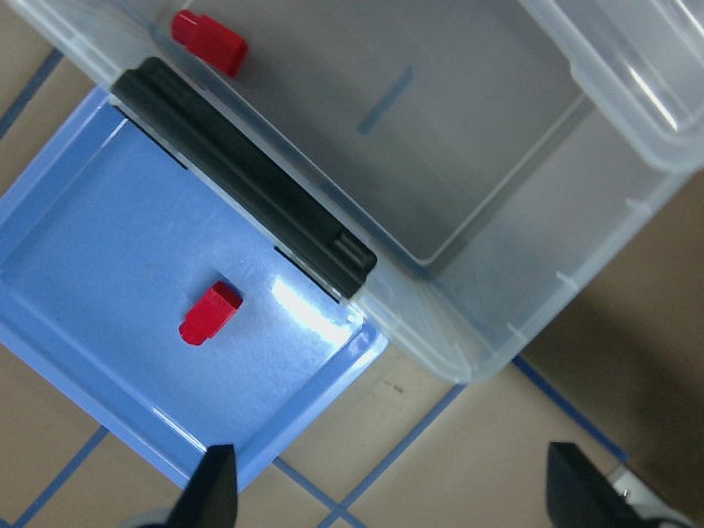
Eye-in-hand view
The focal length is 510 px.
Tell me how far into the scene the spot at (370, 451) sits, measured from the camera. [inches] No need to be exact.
About 20 in

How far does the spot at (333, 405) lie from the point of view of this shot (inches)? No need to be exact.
About 20 in

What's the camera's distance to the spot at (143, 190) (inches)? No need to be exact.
About 18 in

